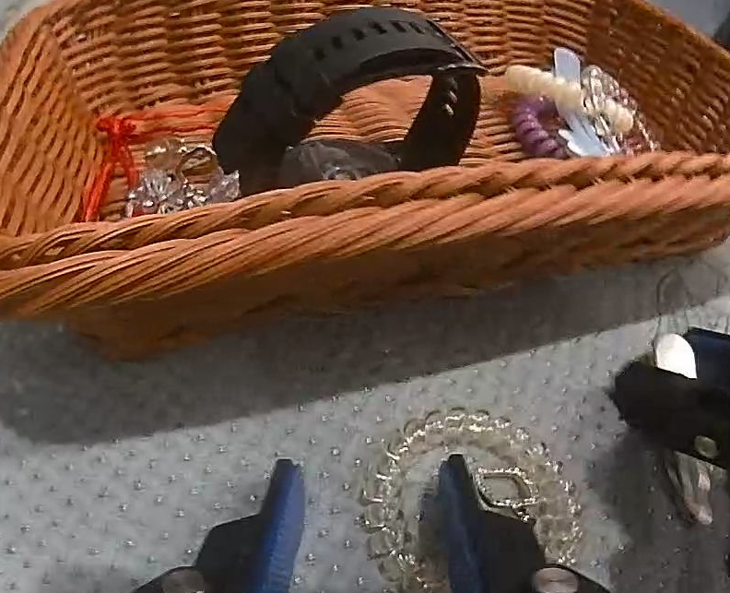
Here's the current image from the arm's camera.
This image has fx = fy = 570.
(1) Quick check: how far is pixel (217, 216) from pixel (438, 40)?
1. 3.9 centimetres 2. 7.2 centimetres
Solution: 2.
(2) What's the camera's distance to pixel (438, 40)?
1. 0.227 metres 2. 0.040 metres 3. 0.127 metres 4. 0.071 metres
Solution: 3.
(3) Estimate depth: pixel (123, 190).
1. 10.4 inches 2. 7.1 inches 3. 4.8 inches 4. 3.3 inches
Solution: 2.
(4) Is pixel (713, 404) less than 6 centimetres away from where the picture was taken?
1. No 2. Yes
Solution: 1.
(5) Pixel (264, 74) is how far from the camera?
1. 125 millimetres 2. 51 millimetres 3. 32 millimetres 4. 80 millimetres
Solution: 1.
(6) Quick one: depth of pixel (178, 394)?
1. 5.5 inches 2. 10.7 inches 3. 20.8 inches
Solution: 1.
